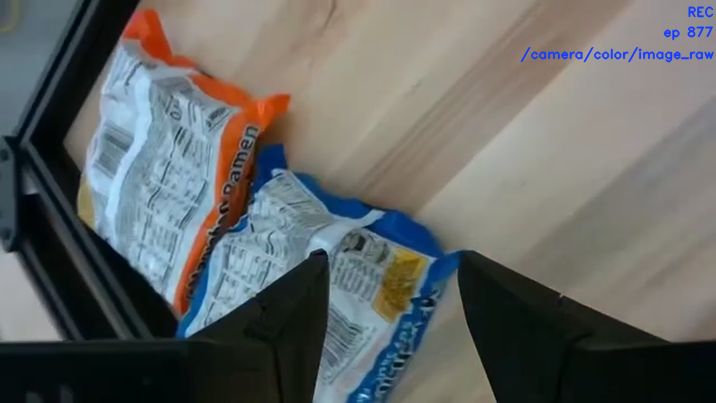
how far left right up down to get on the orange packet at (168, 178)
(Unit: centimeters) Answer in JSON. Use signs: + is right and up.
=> {"right_cm": -10, "up_cm": 1}
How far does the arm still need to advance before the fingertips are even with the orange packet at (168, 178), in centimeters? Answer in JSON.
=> {"value_cm": 6}
